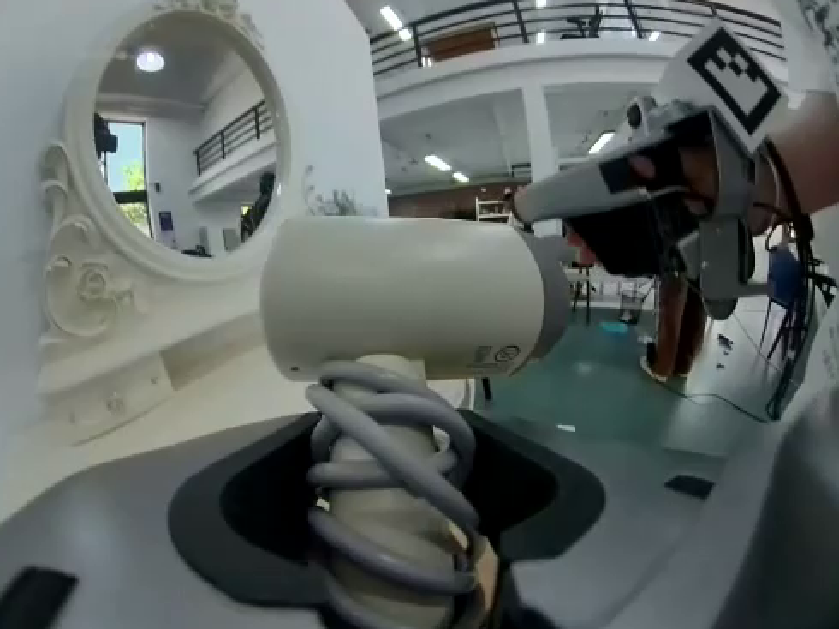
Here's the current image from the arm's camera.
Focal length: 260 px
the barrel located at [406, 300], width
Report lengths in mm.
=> ~53 mm
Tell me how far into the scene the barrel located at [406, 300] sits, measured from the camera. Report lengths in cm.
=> ~8.8 cm
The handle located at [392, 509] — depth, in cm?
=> ~5.9 cm
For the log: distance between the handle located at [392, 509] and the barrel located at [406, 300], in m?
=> ~0.064 m
